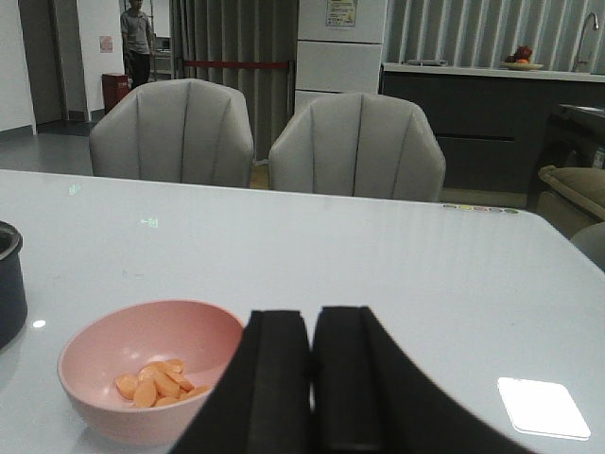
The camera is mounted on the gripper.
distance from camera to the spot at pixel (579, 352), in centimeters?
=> 47 centimeters
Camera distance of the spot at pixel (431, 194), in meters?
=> 1.22 meters
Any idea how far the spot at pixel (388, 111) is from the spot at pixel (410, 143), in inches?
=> 5 inches
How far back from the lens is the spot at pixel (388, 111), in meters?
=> 1.32 meters
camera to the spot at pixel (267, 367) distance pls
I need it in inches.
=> 4 inches
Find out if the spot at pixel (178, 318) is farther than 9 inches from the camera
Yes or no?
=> yes
